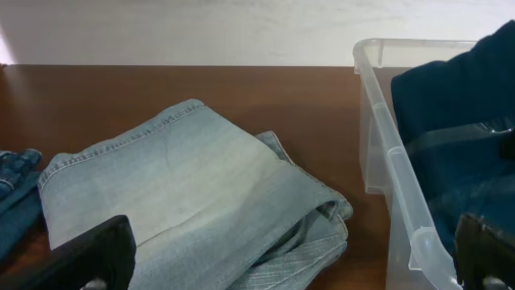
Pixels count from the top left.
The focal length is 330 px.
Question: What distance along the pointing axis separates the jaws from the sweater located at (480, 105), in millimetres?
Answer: roughly 158 mm

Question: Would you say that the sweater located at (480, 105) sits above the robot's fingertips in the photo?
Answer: yes

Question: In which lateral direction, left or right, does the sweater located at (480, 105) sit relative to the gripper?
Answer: right

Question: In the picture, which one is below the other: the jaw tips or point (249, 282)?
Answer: point (249, 282)

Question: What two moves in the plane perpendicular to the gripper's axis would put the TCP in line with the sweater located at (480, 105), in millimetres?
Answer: 140 mm right and 32 mm down

